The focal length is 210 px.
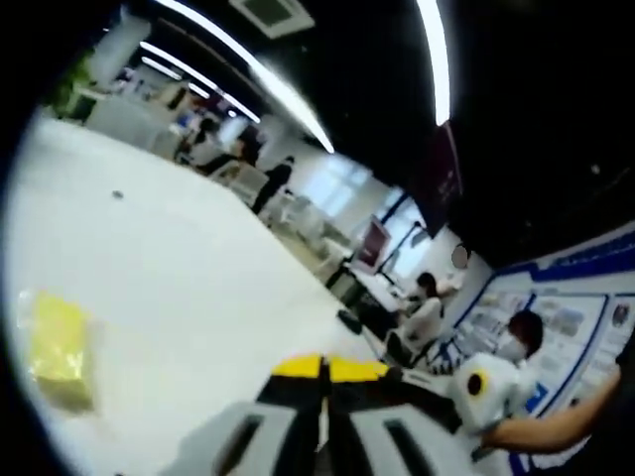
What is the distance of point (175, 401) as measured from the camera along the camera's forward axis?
0.421 ft

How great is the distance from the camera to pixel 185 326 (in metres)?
0.221

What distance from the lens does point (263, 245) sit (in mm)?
714

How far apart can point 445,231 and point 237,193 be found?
399.8 cm

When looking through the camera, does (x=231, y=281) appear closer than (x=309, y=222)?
Yes

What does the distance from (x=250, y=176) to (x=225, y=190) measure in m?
1.853

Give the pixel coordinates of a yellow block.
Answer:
(62,350)

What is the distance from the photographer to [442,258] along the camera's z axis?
3.833 m

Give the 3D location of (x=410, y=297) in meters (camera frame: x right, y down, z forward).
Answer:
(0.746, 0.352, 1.722)

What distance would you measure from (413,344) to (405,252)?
2.937 metres

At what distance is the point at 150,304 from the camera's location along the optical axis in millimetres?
198

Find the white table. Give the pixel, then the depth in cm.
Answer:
(189, 278), 30.4 cm

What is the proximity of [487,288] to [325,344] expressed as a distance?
4.066 meters

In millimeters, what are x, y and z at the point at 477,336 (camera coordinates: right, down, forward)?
(2048, 1059, 2116)

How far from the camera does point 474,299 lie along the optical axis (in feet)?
10.807

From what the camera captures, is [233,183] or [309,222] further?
[309,222]

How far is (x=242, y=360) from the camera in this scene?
24.9cm

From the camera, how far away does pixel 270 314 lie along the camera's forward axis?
0.395 metres

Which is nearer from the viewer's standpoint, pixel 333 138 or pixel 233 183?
pixel 233 183
